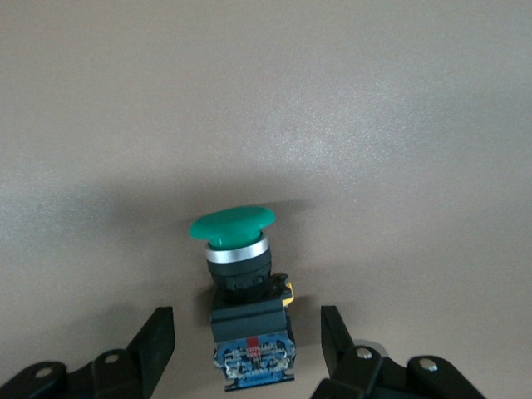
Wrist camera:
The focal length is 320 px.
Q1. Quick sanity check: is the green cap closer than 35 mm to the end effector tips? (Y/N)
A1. N.

